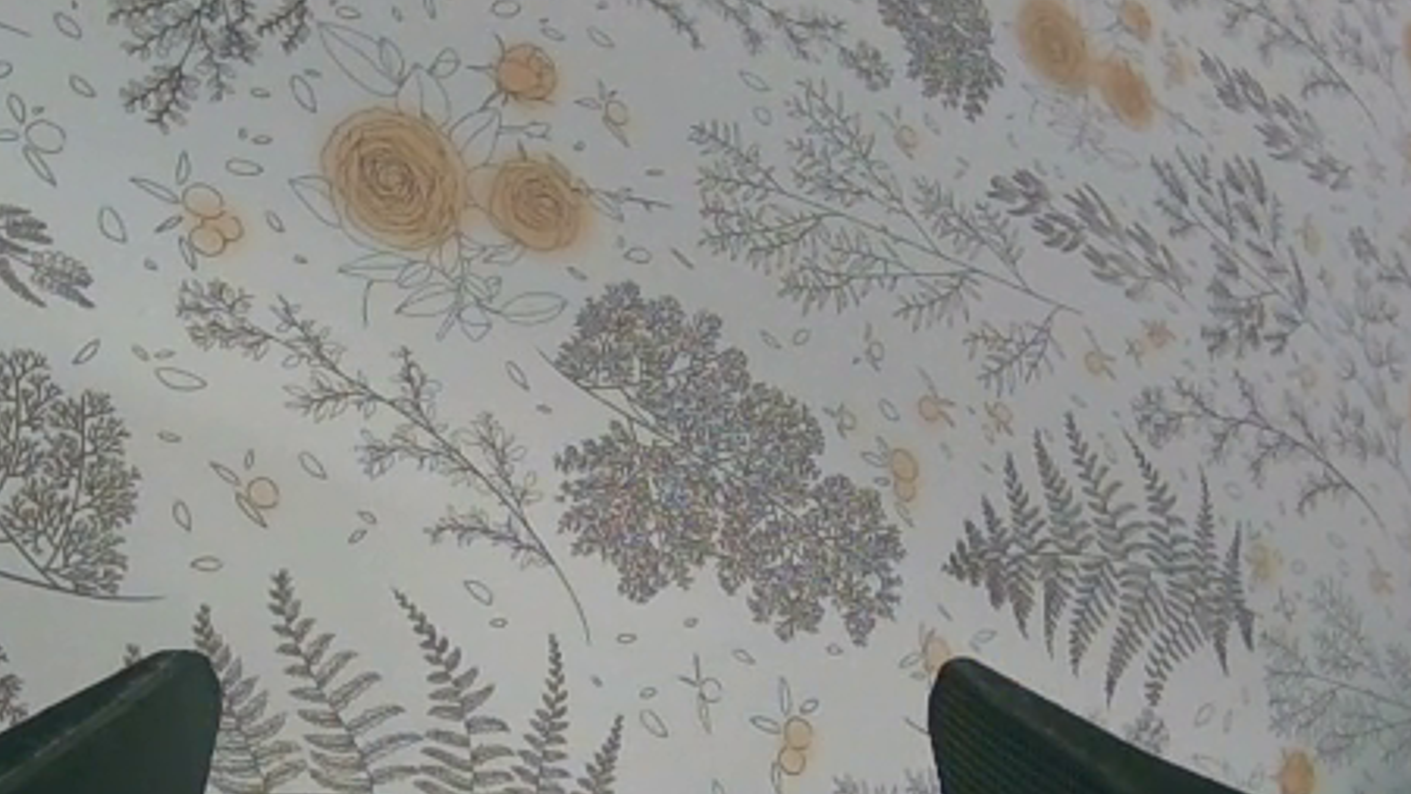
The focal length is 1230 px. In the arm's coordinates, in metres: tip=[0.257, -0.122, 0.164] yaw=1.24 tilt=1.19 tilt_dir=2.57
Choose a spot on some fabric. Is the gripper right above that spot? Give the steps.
Fabric: pixel (581, 274)
Spot straight below the gripper: (232, 761)
Gap right in the image ~ 0.085 m
Gap up in the image ~ 0.136 m
Image right, in the arm's axes = (cos(yaw), sin(yaw)) = (cos(1.24), sin(1.24)) = (0.325, 0.946)
Image up, in the arm's axes = (-sin(yaw), cos(yaw)) = (-0.946, 0.325)
Move = gap right * image right + gap up * image up = 0.085 * (0.325, 0.946) + 0.136 * (-0.946, 0.325) = (-0.101, 0.125) m
Target = tip + move = (0.257, -0.122) + (-0.101, 0.125) = (0.156, 0.003) m
Length of the move = sqrt((-0.101)**2 + 0.125**2) = 0.161 m
Lined up (within 0.02 m)? 0.161 >= 0.02, so no
